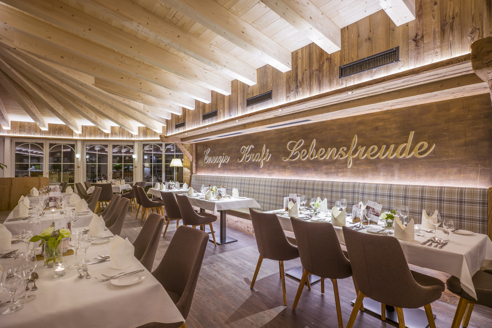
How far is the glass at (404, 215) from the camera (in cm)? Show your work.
Edge pixels: (404, 204), (404, 225)
Real size ≈ 19.9 cm
Size in the image = 225 − 204 = 21 px
Focal length ≈ 250 px
Distance = focal length × real size ÷ size in the image = 250 × 19.9 ÷ 21 = 236.9 cm
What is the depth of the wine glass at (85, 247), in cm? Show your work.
Edge pixels: (87, 231), (85, 262)
Real size ≈ 18.8 cm
Size in the image = √((87 − 85)² + (262 − 231)²) = 31 px
Distance = focal length × real size ÷ size in the image = 250 × 18.8 ÷ 31 = 151.6 cm
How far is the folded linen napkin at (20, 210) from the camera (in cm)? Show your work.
Edge pixels: (22, 201), (21, 217)
Real size ≈ 18.7 cm
Size in the image = √((22 − 21)² + (217 − 201)²) = 16 px
Distance = focal length × real size ÷ size in the image = 250 × 18.7 ÷ 16 = 292.2 cm
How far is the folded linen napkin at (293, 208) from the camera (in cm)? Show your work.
Edge pixels: (291, 201), (291, 216)
Real size ≈ 18.5 cm
Size in the image = 216 − 201 = 15 px
Distance = focal length × real size ÷ size in the image = 250 × 18.5 ÷ 15 = 308.3 cm
